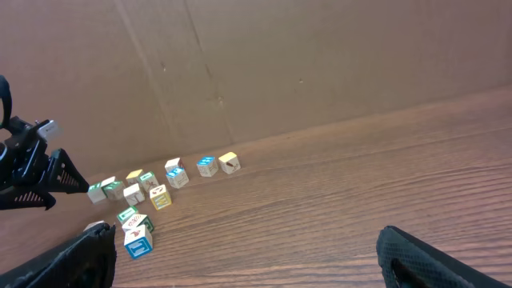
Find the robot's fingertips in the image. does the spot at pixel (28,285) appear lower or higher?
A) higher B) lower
B
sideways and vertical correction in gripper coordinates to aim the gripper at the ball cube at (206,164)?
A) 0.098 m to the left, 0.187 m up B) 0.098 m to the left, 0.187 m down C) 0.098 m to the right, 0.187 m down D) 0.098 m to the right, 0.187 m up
B
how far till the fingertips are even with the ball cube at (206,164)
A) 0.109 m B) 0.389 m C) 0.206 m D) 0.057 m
B
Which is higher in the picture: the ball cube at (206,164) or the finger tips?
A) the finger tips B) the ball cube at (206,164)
B
